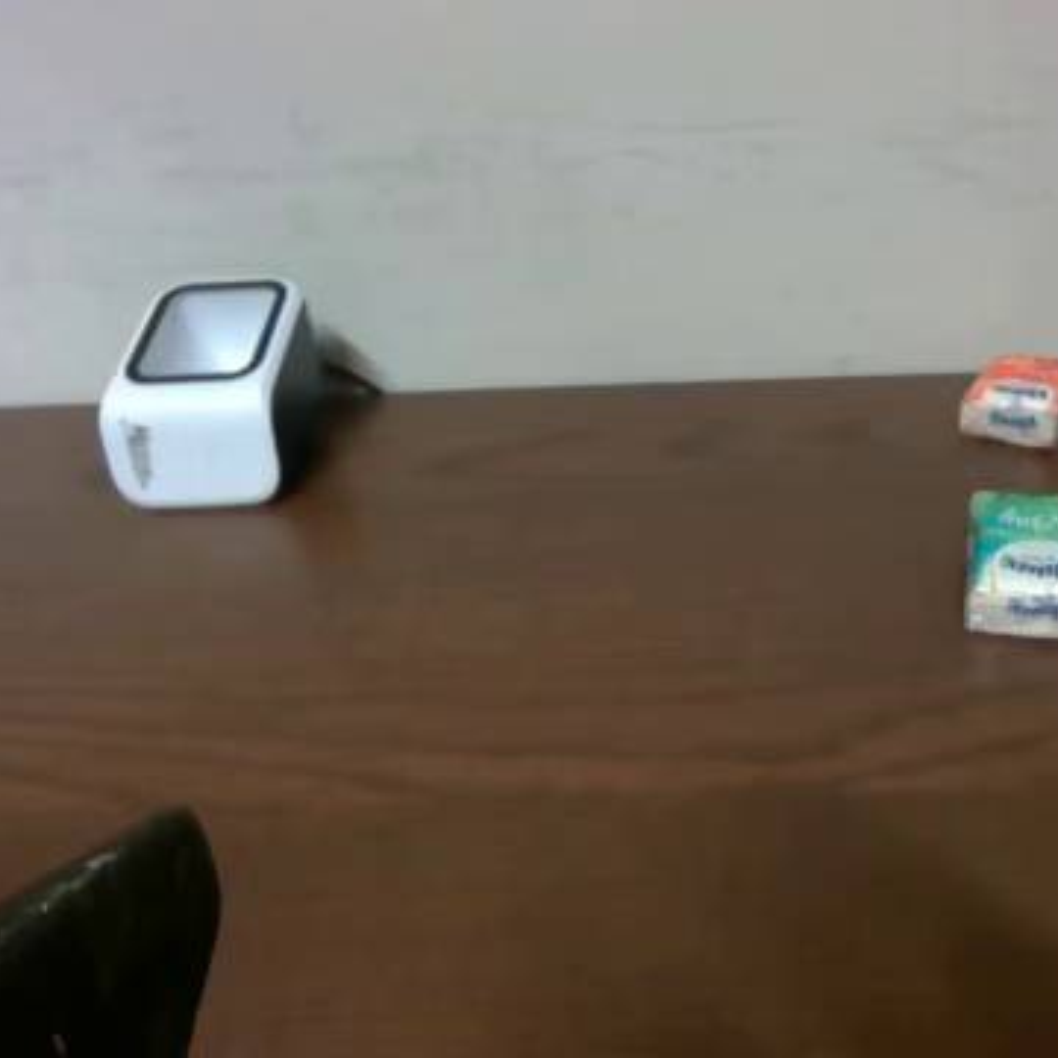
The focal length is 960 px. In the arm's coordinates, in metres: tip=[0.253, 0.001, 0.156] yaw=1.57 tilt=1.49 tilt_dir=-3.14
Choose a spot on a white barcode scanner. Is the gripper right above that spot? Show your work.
White barcode scanner: at (213, 395)
Spot straight below the gripper: below the image
Error right in the image ≈ -0.234 m
Error up in the image ≈ 0.373 m
Image right, in the arm's axes = (cos(yaw), sin(yaw)) = (cos(1.57), sin(1.57)) = (0.001, 1.000)
Image up, in the arm's axes = (-sin(yaw), cos(yaw)) = (-1.000, 0.001)
Move = error right × image right + error up × image up = -0.234 × (0.001, 1.000) + 0.373 × (-1.000, 0.001) = (-0.373, -0.234) m
Target = tip + move = (0.253, 0.001) + (-0.373, -0.234) = (-0.120, -0.233) m
Distance to move = √((-0.373)² + (-0.234)²) = 0.440 m
Lined up (within 0.02 m)? 0.440 ≥ 0.02, so no
